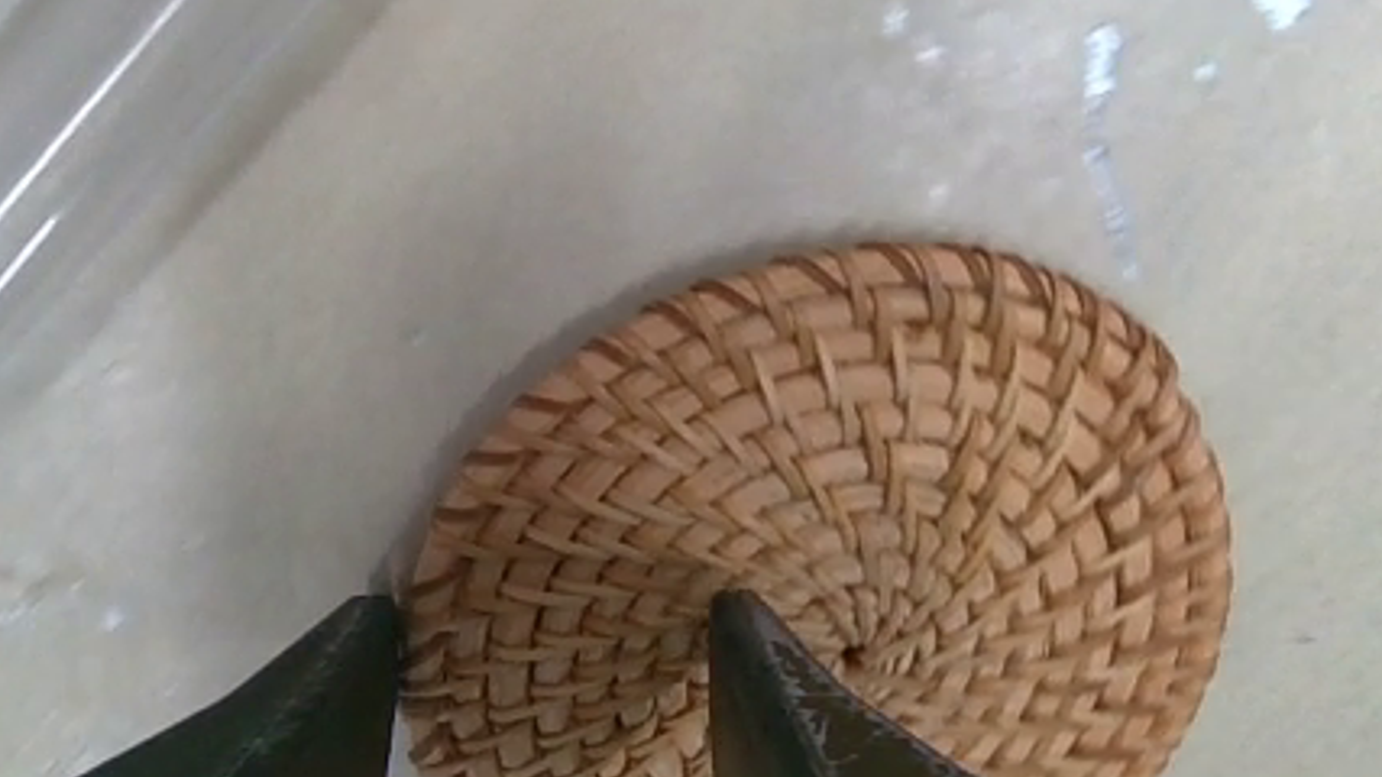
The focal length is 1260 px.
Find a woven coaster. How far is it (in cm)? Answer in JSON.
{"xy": [933, 448], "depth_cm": 14.7}
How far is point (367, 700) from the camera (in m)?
0.125
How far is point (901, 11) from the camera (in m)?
0.134
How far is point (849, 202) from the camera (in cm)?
14.1
